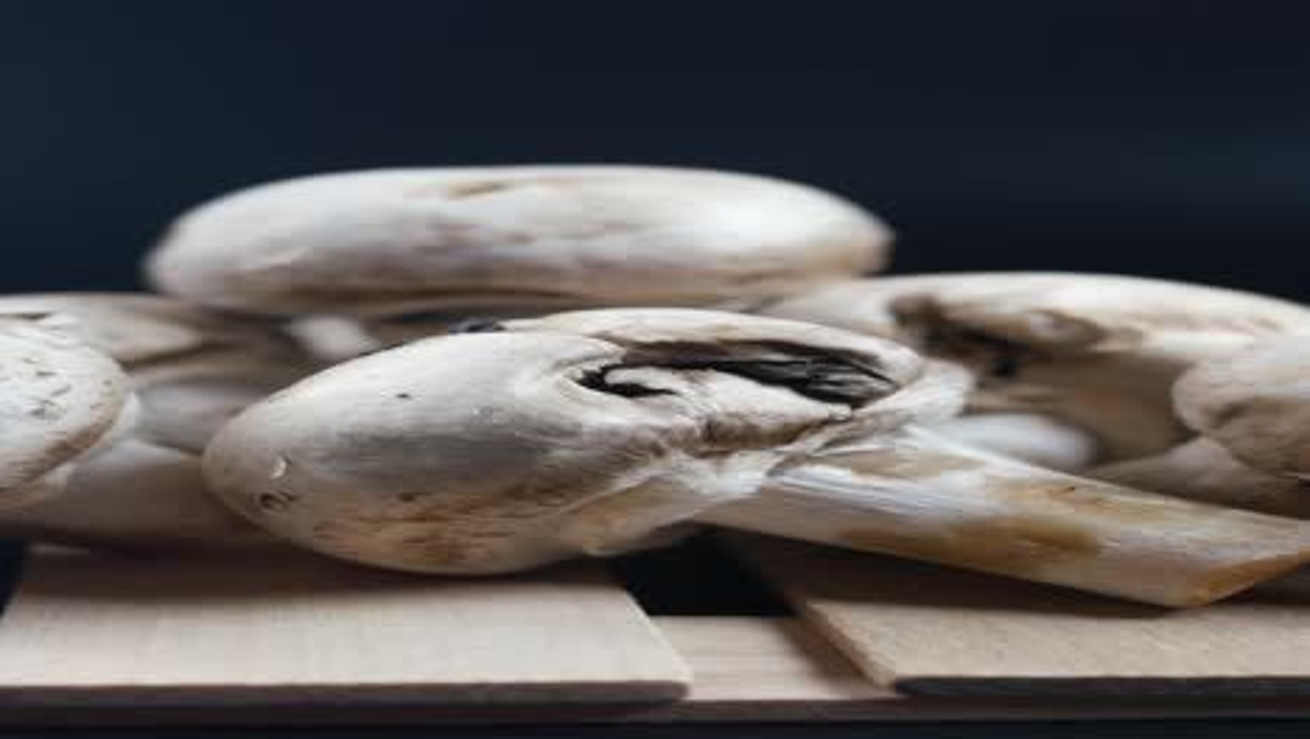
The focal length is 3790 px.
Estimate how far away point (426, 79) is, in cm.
34.7
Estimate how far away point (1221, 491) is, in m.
0.275
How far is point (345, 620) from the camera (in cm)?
25.1
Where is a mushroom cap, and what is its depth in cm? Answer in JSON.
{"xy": [513, 239], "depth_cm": 27.5}
